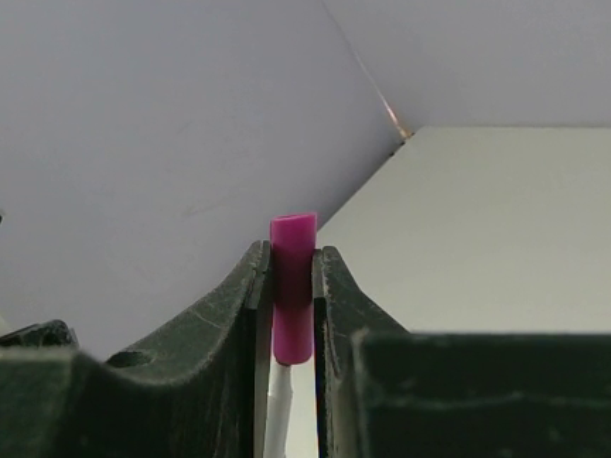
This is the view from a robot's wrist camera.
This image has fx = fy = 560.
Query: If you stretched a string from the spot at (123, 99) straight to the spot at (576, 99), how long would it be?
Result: about 58.9 cm
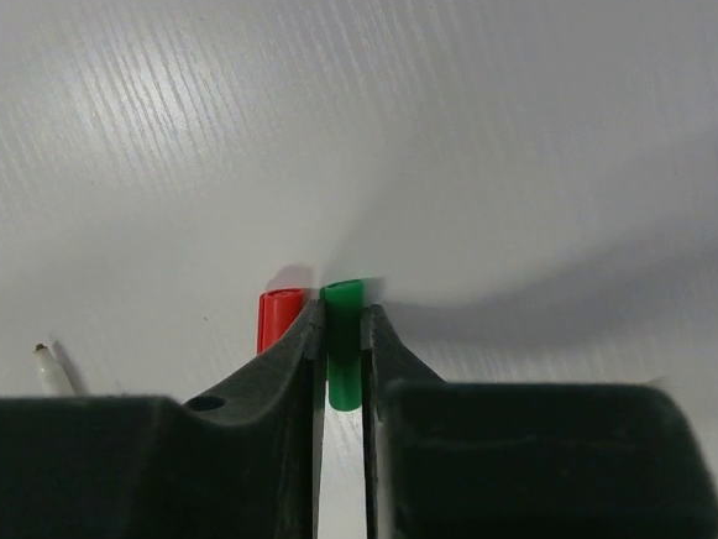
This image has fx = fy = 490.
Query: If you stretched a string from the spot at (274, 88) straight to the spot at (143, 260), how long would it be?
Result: about 7.2 cm
